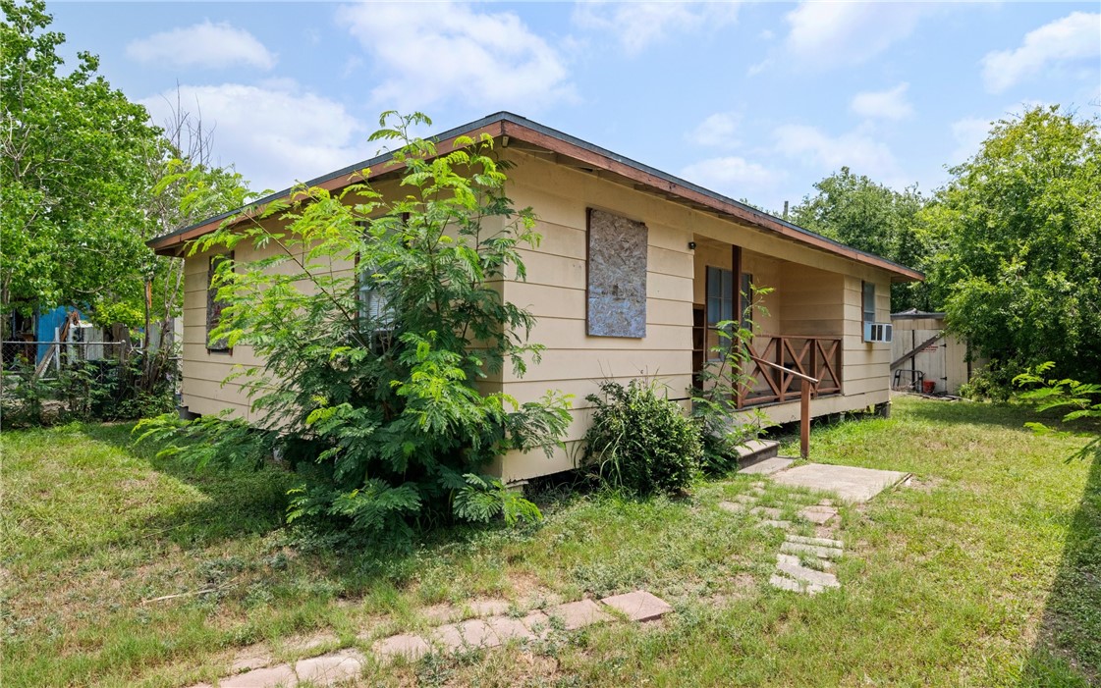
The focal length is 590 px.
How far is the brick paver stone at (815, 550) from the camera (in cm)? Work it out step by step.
Opposite edges: (780, 547), (842, 555)
Physical size ≈ 37.8 cm
Size in the image = √((842 − 780)² + (555 − 547)²) = 63 px
Distance from the camera = focal length × physical size ÷ size in the image = 590 × 37.8 ÷ 63 = 354.0 cm
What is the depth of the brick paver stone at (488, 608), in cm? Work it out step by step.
Opposite edges: (469, 609), (509, 606)
Physical size ≈ 19.0 cm
Size in the image = √((509 − 469)² + (609 − 606)²) = 40 px
Distance from the camera = focal length × physical size ÷ size in the image = 590 × 19.0 ÷ 40 = 280.2 cm
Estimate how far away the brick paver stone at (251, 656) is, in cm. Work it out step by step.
Opposite edges: (230, 667), (272, 656)
Physical size ≈ 17.6 cm
Size in the image = √((272 − 230)² + (667 − 656)²) = 43 px
Distance from the camera = focal length × physical size ÷ size in the image = 590 × 17.6 ÷ 43 = 241.5 cm
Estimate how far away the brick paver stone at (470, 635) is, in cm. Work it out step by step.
Opposite edges: (433, 638), (494, 631)
Physical size ≈ 26.5 cm
Size in the image = √((494 − 433)² + (638 − 631)²) = 61 px
Distance from the camera = focal length × physical size ÷ size in the image = 590 × 26.5 ÷ 61 = 256.3 cm
